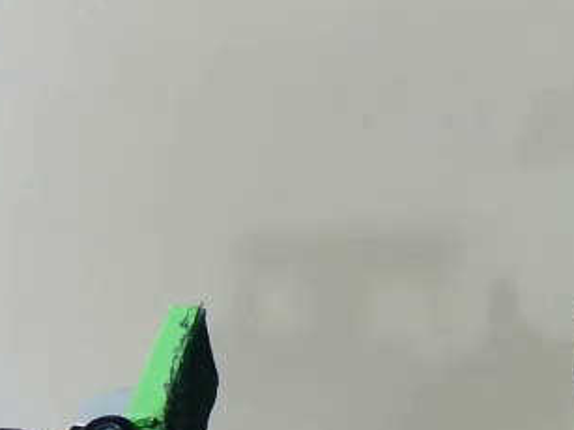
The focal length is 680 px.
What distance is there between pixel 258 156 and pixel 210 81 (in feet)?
0.123

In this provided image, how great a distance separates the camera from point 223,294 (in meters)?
0.270

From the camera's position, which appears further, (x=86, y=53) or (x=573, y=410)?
(x=86, y=53)

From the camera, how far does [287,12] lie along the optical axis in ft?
0.861

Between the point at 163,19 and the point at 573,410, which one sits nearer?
the point at 573,410

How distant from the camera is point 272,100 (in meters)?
0.264

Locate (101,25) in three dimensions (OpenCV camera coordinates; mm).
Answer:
(-84, -81, 286)

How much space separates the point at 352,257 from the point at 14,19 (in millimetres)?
195

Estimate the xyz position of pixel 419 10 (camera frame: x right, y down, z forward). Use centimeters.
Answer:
(5.0, -7.9, 24.8)

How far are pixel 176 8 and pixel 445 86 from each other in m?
0.118

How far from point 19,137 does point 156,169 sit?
7.5 cm

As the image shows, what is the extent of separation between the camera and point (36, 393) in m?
0.296

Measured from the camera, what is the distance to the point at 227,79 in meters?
0.269

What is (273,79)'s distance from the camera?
26.4cm

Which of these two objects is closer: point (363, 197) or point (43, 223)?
point (363, 197)

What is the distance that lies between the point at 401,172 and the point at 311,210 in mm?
37

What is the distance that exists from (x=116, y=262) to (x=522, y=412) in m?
0.174

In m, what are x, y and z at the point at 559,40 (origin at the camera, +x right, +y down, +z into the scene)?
(0.102, -0.066, 0.234)

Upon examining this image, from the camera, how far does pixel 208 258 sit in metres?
0.271

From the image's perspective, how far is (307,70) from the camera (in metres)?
0.260

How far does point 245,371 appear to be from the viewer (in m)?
0.267
